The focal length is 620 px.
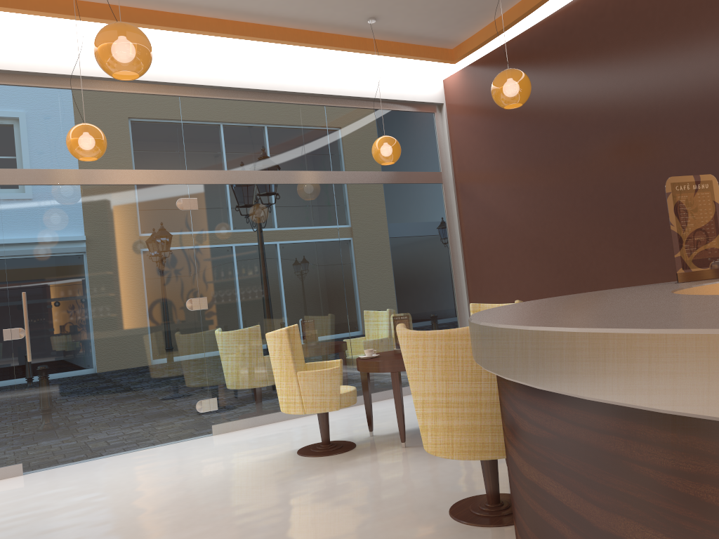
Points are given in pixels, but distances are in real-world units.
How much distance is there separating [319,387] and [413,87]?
438cm

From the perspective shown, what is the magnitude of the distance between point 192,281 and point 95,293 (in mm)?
886

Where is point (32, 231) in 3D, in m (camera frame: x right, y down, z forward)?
(-2.89, -0.34, 5.50)

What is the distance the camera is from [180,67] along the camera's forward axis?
620 cm

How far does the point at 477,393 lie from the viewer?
294 cm

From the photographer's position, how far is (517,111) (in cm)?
677

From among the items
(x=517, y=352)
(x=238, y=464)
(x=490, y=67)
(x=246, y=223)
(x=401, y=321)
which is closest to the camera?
(x=517, y=352)

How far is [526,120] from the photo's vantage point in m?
6.66

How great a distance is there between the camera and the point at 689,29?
15.9 feet

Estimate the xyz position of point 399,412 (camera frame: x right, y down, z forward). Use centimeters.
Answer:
(31, 110, 479)

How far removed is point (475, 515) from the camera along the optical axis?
318cm

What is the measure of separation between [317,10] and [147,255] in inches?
114

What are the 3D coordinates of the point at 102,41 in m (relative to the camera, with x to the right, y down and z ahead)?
(-1.32, -1.18, 3.21)

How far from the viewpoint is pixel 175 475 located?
471cm

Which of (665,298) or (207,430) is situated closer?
(665,298)

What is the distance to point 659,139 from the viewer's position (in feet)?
17.1

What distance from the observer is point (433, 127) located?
25.6ft

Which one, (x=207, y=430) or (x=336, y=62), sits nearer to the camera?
(x=207, y=430)

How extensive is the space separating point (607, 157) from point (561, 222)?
0.84 meters

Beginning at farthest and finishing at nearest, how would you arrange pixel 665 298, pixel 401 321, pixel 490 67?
1. pixel 490 67
2. pixel 401 321
3. pixel 665 298

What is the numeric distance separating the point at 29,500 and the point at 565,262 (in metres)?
5.13

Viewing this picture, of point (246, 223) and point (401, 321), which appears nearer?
point (401, 321)

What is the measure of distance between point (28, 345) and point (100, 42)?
3.18 meters
